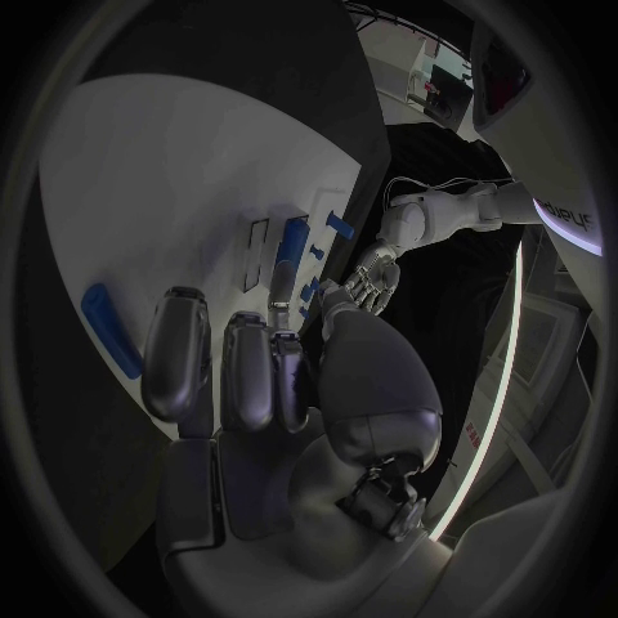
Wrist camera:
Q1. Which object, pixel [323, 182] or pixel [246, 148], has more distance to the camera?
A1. pixel [323, 182]

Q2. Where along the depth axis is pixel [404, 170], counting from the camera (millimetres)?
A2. 997

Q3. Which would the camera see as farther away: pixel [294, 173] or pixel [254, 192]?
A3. pixel [294, 173]

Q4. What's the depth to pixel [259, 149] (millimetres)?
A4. 94

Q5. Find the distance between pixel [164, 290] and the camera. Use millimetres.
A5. 82

